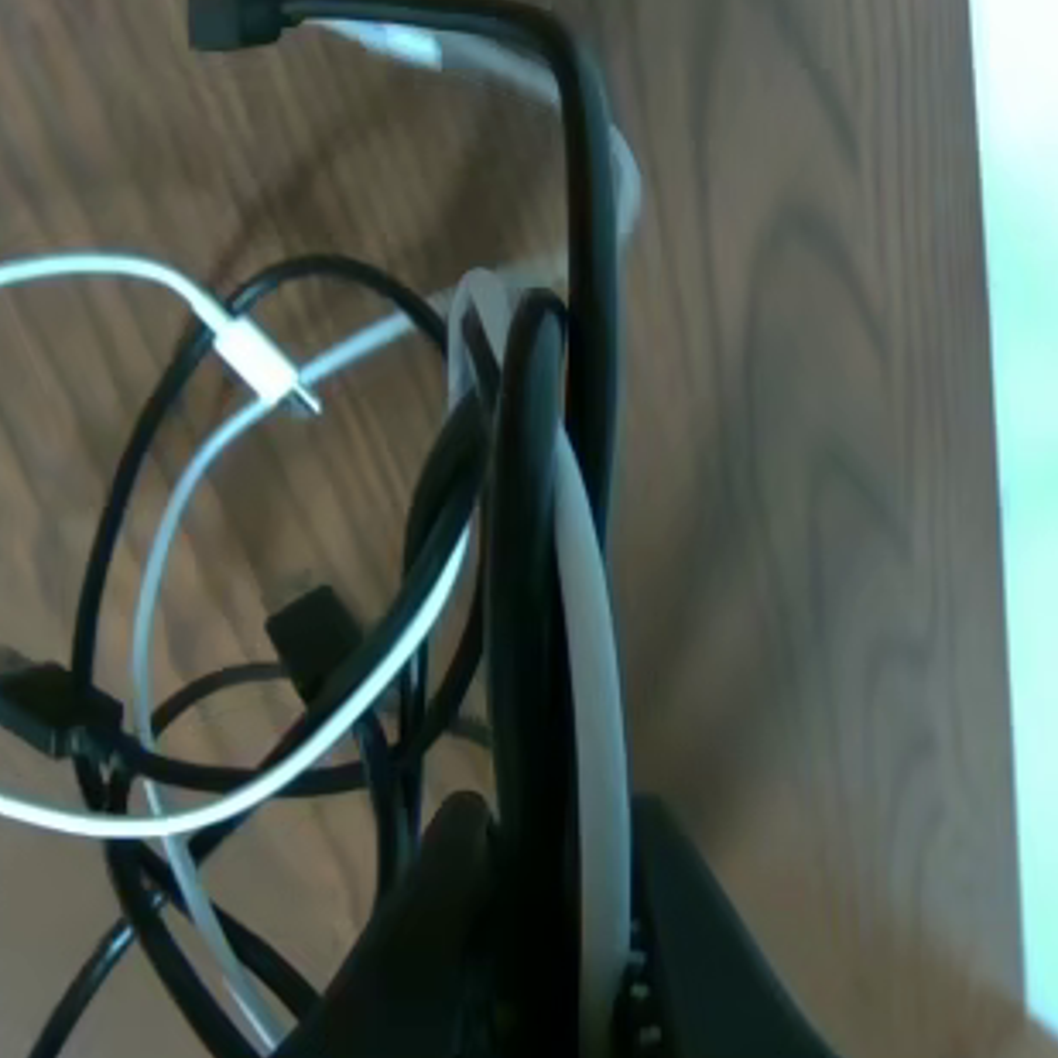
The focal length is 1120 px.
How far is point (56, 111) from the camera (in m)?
0.227
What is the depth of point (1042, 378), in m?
0.469
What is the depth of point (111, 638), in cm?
28.0
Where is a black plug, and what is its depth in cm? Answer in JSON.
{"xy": [234, 5], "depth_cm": 23.3}
